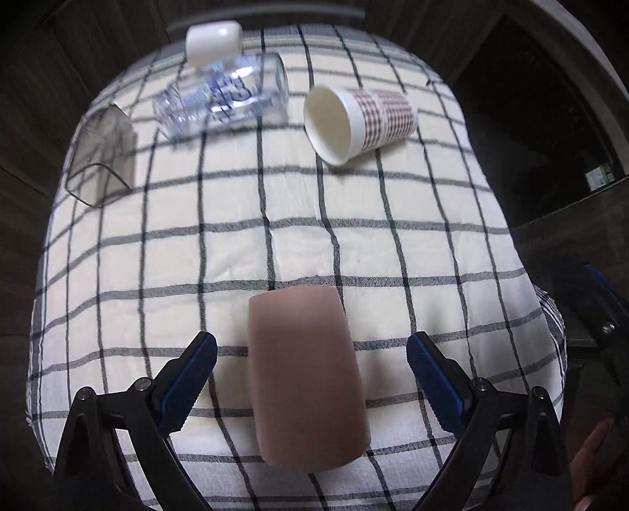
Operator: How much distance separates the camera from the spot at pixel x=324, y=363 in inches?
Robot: 4.6 inches
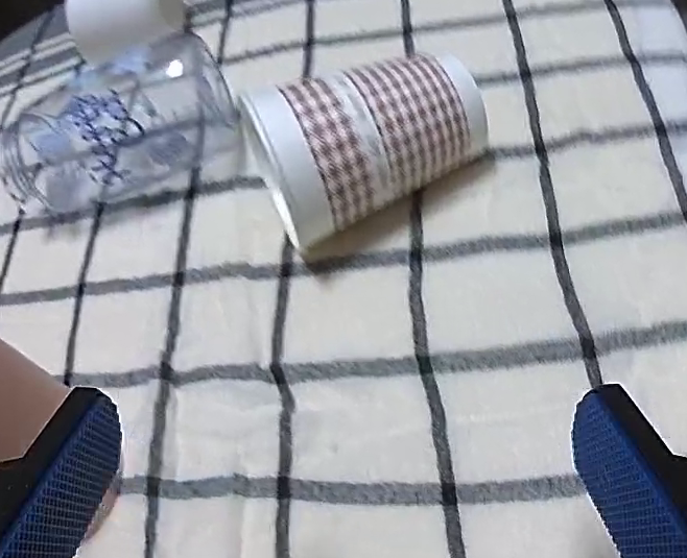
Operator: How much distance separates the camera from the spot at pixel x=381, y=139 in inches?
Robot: 9.8 inches
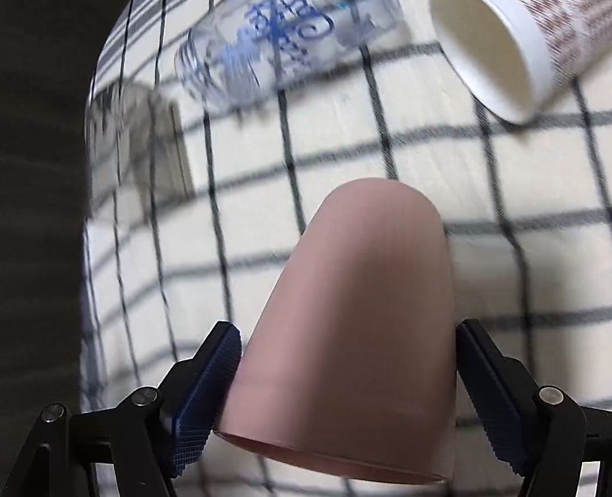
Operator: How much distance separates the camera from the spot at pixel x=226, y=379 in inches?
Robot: 3.9 inches
